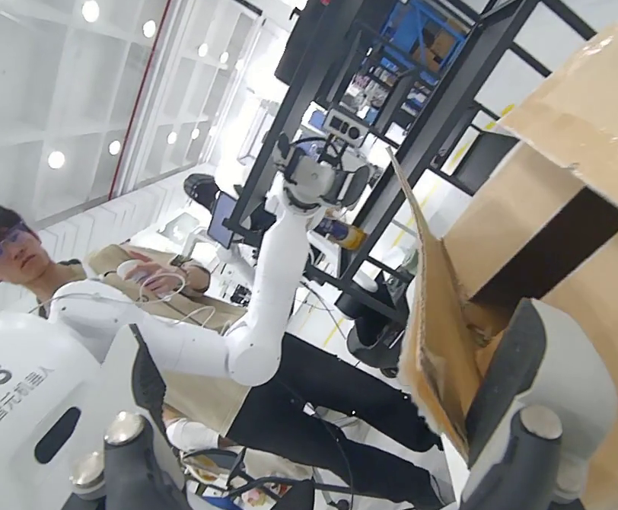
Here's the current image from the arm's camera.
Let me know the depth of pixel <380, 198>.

Pixel <380, 198> sits about 1096 mm away.

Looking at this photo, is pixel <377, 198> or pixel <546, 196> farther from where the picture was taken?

Pixel <377, 198> is further away.

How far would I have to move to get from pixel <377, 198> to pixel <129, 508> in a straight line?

That's roughly 1136 mm.

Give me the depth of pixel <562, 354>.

75 mm or so.

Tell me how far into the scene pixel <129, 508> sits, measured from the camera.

The depth is 63 mm.

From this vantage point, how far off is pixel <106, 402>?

Depth: 94 mm.

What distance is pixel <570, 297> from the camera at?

About 178 mm.

